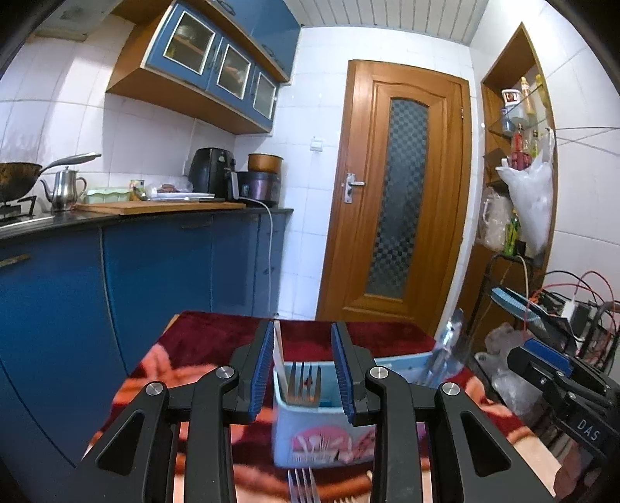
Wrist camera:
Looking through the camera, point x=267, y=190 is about 1364 mm away.
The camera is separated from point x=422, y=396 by 68 mm.
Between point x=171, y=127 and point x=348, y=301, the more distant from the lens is point x=348, y=301.
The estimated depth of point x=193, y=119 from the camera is 1120 mm.
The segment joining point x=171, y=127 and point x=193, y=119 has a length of 186 mm.
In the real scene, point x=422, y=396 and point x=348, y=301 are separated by 1478 mm, point to point.
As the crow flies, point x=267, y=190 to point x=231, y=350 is 1162 mm.
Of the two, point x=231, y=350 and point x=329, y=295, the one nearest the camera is point x=231, y=350.
